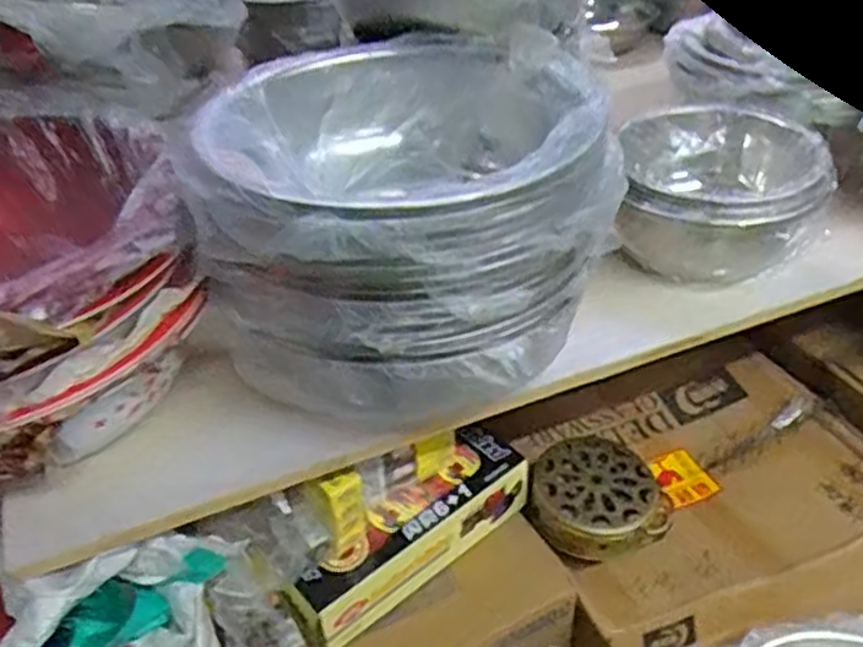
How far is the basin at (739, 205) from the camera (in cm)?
90.7
